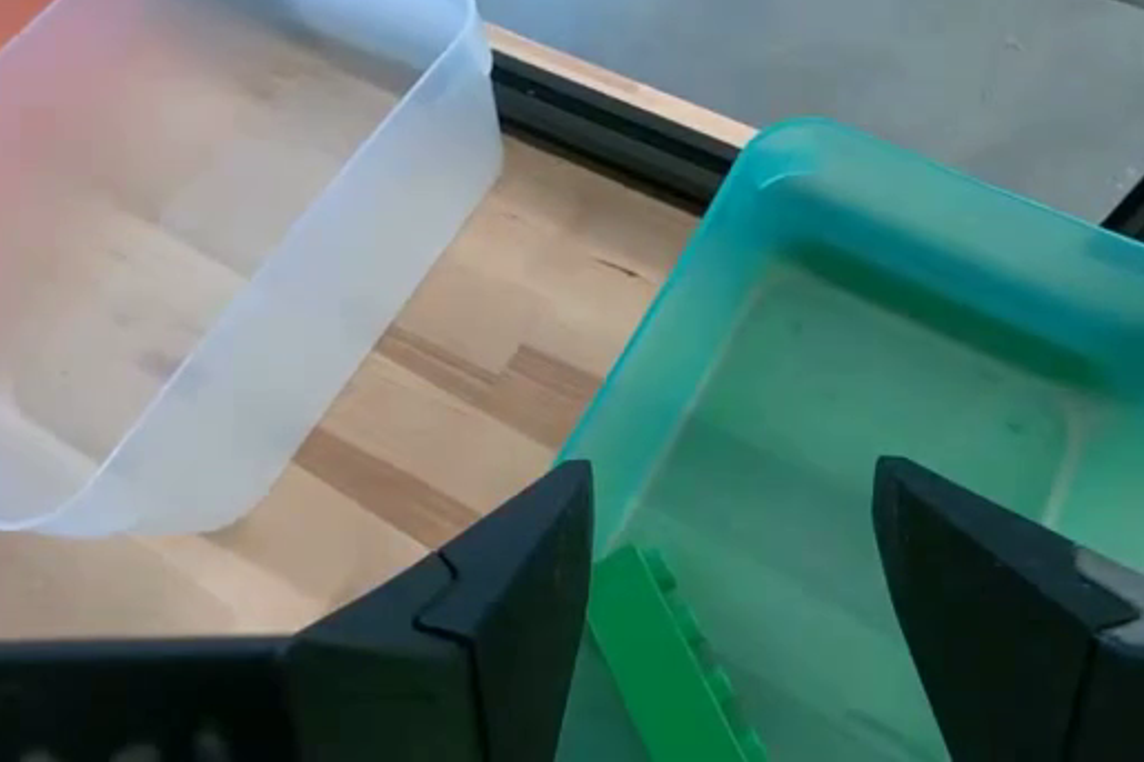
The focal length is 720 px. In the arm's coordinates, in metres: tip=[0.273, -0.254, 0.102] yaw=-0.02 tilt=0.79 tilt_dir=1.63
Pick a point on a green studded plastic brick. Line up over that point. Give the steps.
Green studded plastic brick: pixel (676, 692)
Where the gripper would land: (742, 584)
Error right in the picture ≈ -0.016 m
Error up in the picture ≈ -0.028 m
Picture right, in the arm's axes = (cos(yaw), sin(yaw)) = (cos(-0.02), sin(-0.02)) = (1.000, -0.020)
Picture up, in the arm's axes = (-sin(yaw), cos(yaw)) = (0.020, 1.000)
Move = error right · picture right + error up · picture up = -0.016 · (1.000, -0.020) + (-0.028) · (0.020, 1.000) = (-0.017, -0.028) m
Target = tip + move = (0.273, -0.254) + (-0.017, -0.028) = (0.256, -0.282) m
Distance to move = √((-0.017)² + (-0.028)²) = 0.033 m
Lined up to begin with (within 0.02 m)? 0.033 ≥ 0.02, so no
